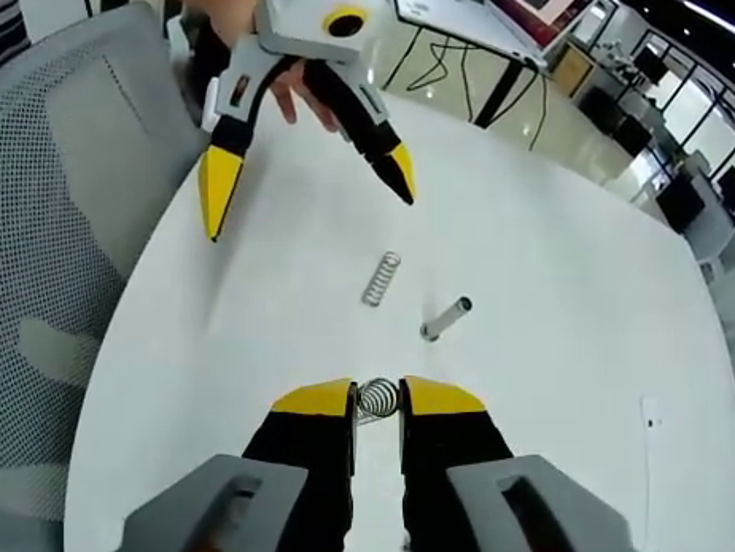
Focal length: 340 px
Prompt: Between point (174, 24) and point (360, 293), which is nearer the lens? Use a full sentence.
Response: The nearer to the camera, of point (360, 293) and point (174, 24), is point (360, 293).

Prompt: What's the depth of point (455, 190) in this frame? Use a full sentence.
Response: Point (455, 190) has a depth from the camera of 395 mm.

Prompt: what depth is point (614, 73) at
Use a full sentence.
Response: In camera coordinates, point (614, 73) has a depth of 3240 mm.

Prompt: Estimate depth: point (598, 279). Use a full sentence.
Response: In this image, the depth of point (598, 279) is roughly 408 mm.

Prompt: Using depth, how far is point (614, 73) from point (557, 151)? Use a full sentence.
Response: Measured point to point, point (614, 73) and point (557, 151) are 2700 mm apart.

Prompt: Give me the direct distance from point (455, 190) to point (174, 24). Use a full sentence.
Response: The estimated distance from point (174, 24) to point (455, 190) is 1189 mm.

Prompt: what is distance of point (557, 151) to the camera
Use a full sentence.
Response: Point (557, 151) lies at roughly 2519 mm from the camera.

Prompt: Please tell me the depth of point (333, 163) as seen from the camera. Use a full sentence.
Response: The image puts point (333, 163) at a depth of 352 mm.

